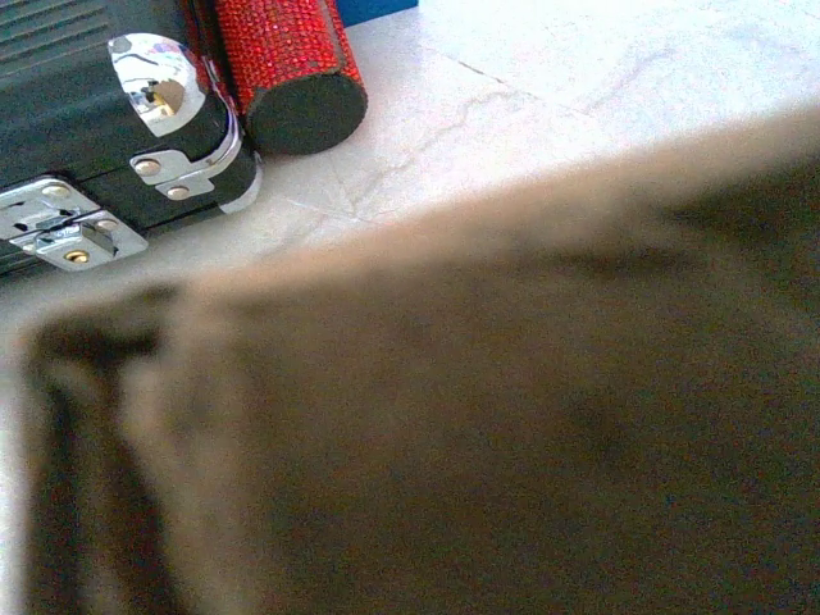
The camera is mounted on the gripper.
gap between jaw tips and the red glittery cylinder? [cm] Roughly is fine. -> About 11cm.
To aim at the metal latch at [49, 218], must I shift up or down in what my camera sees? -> Should be up.
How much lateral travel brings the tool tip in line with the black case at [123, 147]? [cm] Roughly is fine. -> Something like 7cm left.
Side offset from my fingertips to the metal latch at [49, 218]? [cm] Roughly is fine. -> Best guess: 9cm left.
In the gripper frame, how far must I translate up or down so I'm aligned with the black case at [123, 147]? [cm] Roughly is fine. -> The gripper should go 6cm up.
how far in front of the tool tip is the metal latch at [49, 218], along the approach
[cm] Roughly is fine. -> The metal latch at [49, 218]: 6cm.
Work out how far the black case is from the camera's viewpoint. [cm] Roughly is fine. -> 12cm, roughly.
